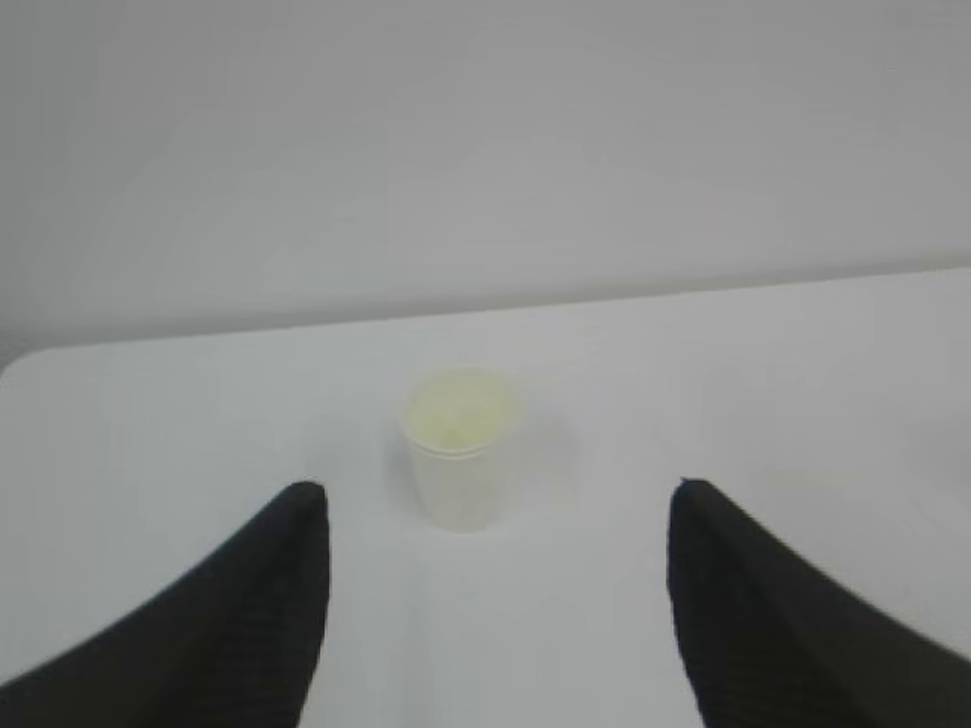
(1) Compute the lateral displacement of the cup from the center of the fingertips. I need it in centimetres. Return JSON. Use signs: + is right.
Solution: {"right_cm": -1.9}
